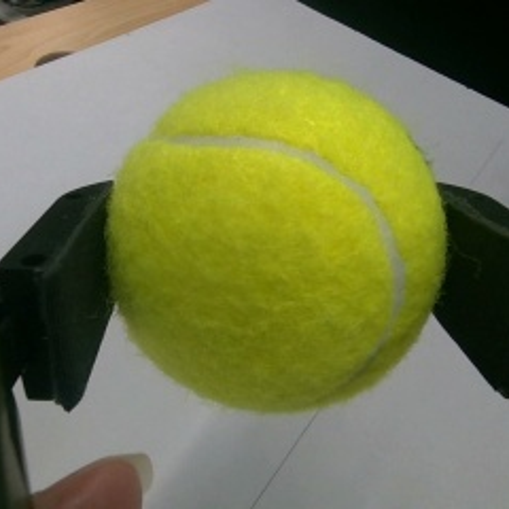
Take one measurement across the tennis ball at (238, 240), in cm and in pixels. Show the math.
Real span ~ 6.6 cm
Edges: (109, 240), (444, 240)
Span in pixels = 444 - 109 = 335 px
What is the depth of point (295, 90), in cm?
8.5
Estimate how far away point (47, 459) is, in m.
0.18
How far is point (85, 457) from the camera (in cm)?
18.1
